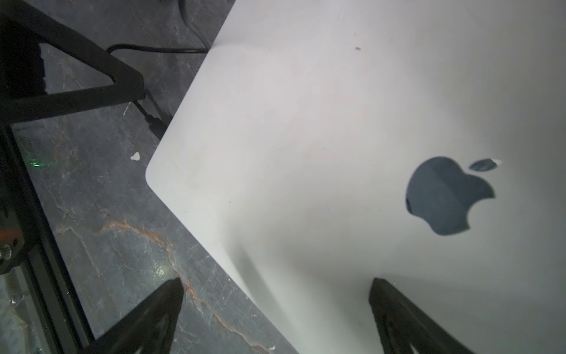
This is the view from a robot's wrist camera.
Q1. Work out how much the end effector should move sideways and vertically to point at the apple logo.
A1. right by 7.4cm / up by 4.3cm

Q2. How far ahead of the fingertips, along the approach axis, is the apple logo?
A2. 1.5cm

